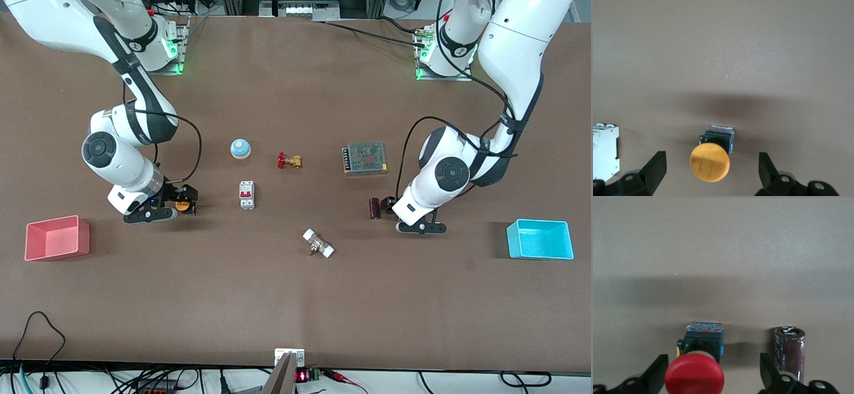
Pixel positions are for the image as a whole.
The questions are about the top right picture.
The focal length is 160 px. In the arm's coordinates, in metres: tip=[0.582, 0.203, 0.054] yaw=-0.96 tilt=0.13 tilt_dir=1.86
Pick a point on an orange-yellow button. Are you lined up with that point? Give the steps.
Orange-yellow button: at (709, 162)
Where the gripper would land: (714, 156)
Error right in the picture ≈ 0.000 m
Error up in the picture ≈ 0.003 m
Picture right, in the arm's axes = (cos(yaw), sin(yaw)) = (cos(-0.96), sin(-0.96)) = (0.574, -0.819)
Picture up, in the arm's axes = (-sin(yaw), cos(yaw)) = (0.819, 0.574)
Move = error right * picture right + error up * picture up = 0.000 * (0.574, -0.819) + 0.003 * (0.819, 0.574) = (0.002, 0.002) m
Goal = tip + move = (0.582, 0.203) + (0.002, 0.002) = (0.584, 0.205) m
Length of the move = sqrt(0.002^2 + 0.002^2) = 0.003 m
Lined up (within 0.02 m)? 0.003 < 0.02, so yes
